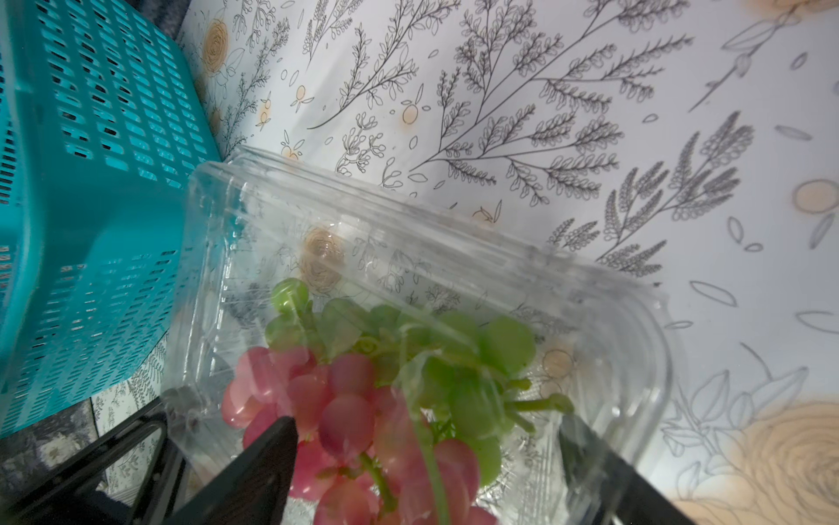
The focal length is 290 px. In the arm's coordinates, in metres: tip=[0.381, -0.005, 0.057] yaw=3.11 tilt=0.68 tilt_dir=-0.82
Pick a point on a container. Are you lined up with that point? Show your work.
Container: pixel (336, 230)
Where the gripper would land if lowered straight down: (475, 383)
Gap right in the picture ≈ -0.085 m
Gap up in the picture ≈ 0.070 m
Picture right, in the arm's axes = (cos(yaw), sin(yaw)) = (cos(3.11), sin(3.11)) = (-1.000, 0.032)
Picture up, in the arm's axes = (-sin(yaw), cos(yaw)) = (-0.032, -1.000)
Move = gap right * picture right + gap up * picture up = -0.085 * (-1.000, 0.032) + 0.070 * (-0.032, -1.000) = (0.083, -0.073) m
New position = tip + move = (0.381, -0.005) + (0.083, -0.073) = (0.464, -0.078) m
Length of the move = sqrt(0.083^2 + (-0.073)^2) = 0.111 m
Lined up (within 0.02 m)? 0.111 >= 0.02, so no
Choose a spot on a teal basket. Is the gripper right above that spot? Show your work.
Teal basket: pixel (106, 130)
Where the gripper would land if lowered straight down: (475, 383)
Gap right in the picture ≈ -0.182 m
Gap up in the picture ≈ 0.118 m
Picture right, in the arm's axes = (cos(yaw), sin(yaw)) = (cos(3.11), sin(3.11)) = (-1.000, 0.032)
Picture up, in the arm's axes = (-sin(yaw), cos(yaw)) = (-0.032, -1.000)
Move = gap right * picture right + gap up * picture up = -0.182 * (-1.000, 0.032) + 0.118 * (-0.032, -1.000) = (0.178, -0.124) m
New position = tip + move = (0.381, -0.005) + (0.178, -0.124) = (0.559, -0.129) m
Length of the move = sqrt(0.178^2 + (-0.124)^2) = 0.217 m
Lined up (within 0.02 m)? 0.217 >= 0.02, so no
